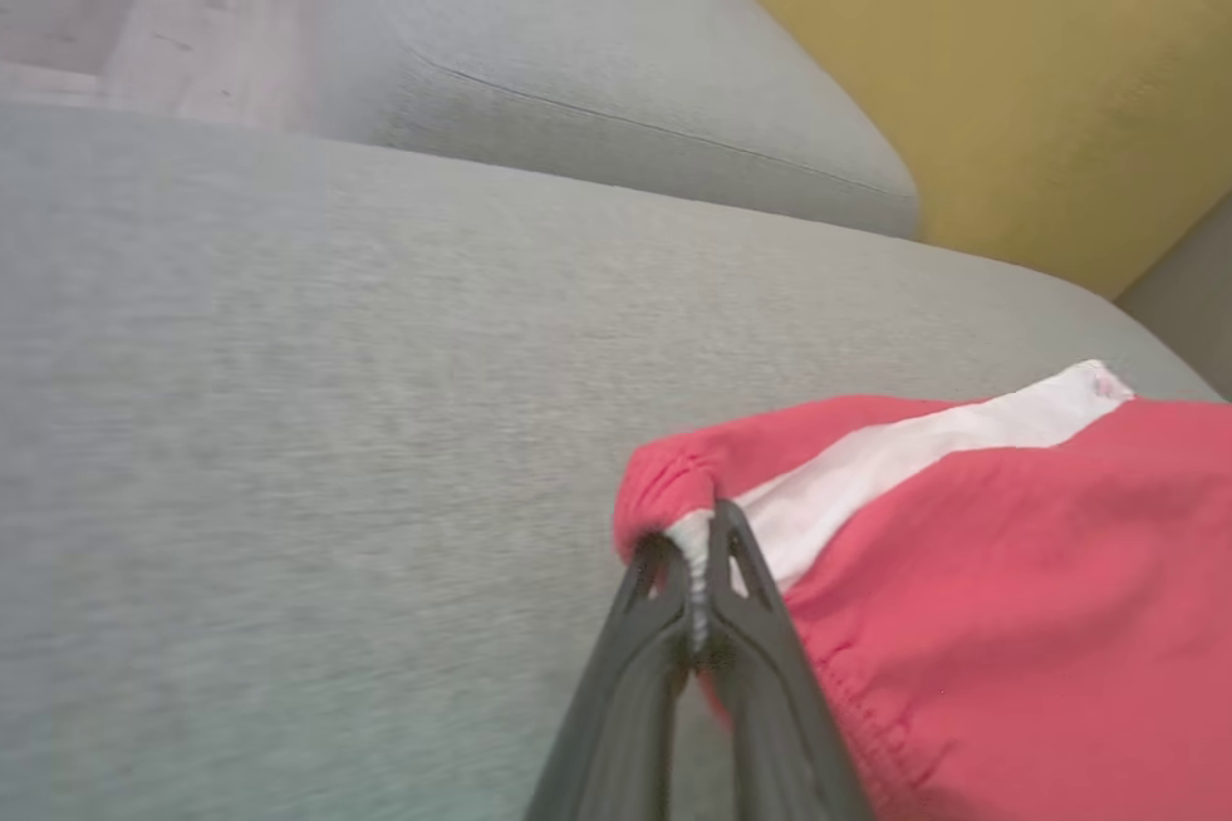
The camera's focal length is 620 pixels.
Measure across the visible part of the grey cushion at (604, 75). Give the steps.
Actual size ≈ 53.7 cm
Endpoints: (311, 24), (869, 122)
Apparent size = √((869 - 311)² + (122 - 24)²) = 567 px
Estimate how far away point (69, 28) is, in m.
0.790
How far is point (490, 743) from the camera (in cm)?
11.6
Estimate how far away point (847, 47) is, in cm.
80.5
